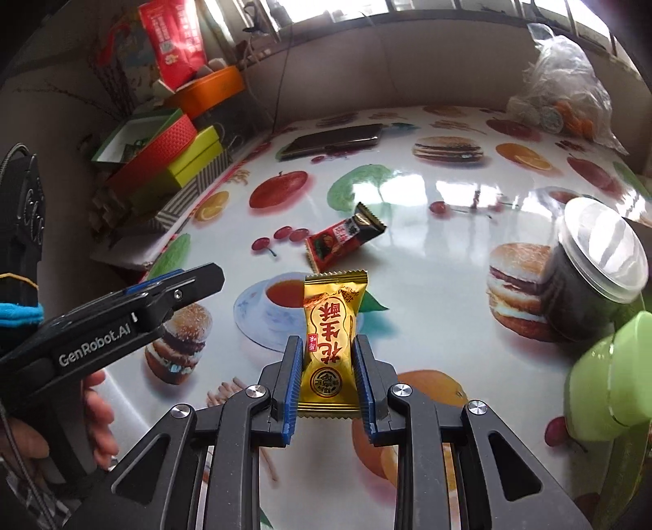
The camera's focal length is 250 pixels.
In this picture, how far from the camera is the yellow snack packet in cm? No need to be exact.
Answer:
Roughly 11 cm.
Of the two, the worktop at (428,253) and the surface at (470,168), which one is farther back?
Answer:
The surface at (470,168).
